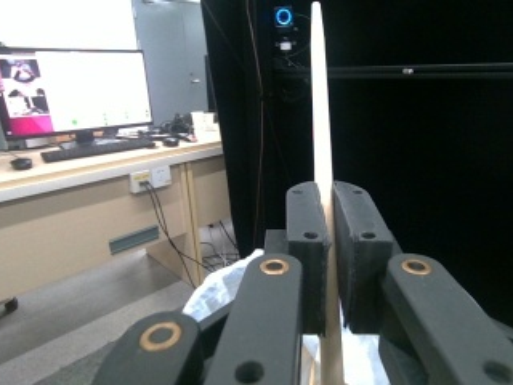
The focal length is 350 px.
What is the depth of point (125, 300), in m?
1.70
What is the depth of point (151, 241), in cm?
155.3
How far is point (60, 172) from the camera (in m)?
1.25
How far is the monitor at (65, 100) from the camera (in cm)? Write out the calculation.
Actual size ≈ 35.5 cm
Edge pixels: (65, 133), (67, 50)
Size in pixels = sqrt((67 - 65)^2 + (133 - 50)^2) = 83 px
Distance from the camera = focal length * actual size / size in pixels = 350 * 35.5 / 83 = 149.7 cm
